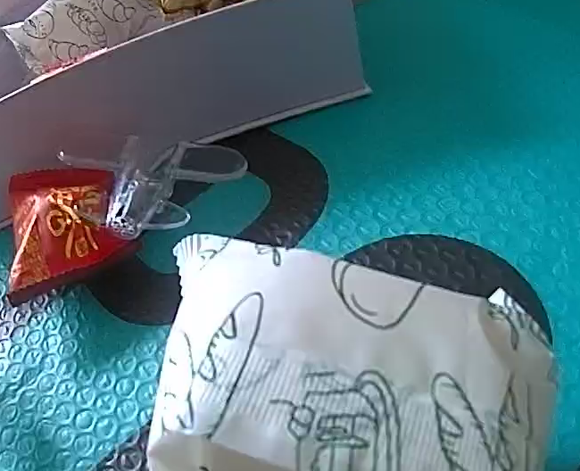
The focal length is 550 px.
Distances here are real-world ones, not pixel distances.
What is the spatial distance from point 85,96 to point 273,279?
0.163 metres

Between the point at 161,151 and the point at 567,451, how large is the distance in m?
0.184

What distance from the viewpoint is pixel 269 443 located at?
8.0 cm

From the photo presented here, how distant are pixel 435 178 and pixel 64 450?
16.5 cm

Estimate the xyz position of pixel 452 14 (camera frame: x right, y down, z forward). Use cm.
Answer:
(9.6, -14.0, 31.1)

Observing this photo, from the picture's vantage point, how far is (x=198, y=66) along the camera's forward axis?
8.83 inches

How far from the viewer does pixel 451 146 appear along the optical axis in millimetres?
218

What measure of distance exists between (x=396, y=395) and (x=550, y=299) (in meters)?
0.102

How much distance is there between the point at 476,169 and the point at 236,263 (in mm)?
134

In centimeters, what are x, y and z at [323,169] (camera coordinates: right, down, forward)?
(1.3, -2.7, 22.3)

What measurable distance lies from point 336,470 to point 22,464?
0.128 metres

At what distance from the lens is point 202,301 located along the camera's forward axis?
10.1 centimetres

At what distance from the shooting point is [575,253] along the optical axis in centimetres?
16.8

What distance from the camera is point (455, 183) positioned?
202 millimetres

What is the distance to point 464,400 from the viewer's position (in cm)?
7.9

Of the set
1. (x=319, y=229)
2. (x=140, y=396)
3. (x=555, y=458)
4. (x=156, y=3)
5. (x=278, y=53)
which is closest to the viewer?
(x=555, y=458)

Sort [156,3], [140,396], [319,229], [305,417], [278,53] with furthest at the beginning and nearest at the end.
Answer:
[156,3] → [278,53] → [319,229] → [140,396] → [305,417]

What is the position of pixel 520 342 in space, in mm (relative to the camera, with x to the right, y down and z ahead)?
(40, 18, 87)

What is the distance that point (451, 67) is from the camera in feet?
0.865

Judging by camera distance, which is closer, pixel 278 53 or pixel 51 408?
pixel 51 408

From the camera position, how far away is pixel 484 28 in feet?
0.957

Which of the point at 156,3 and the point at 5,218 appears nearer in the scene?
the point at 5,218

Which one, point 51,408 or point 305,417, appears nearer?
point 305,417
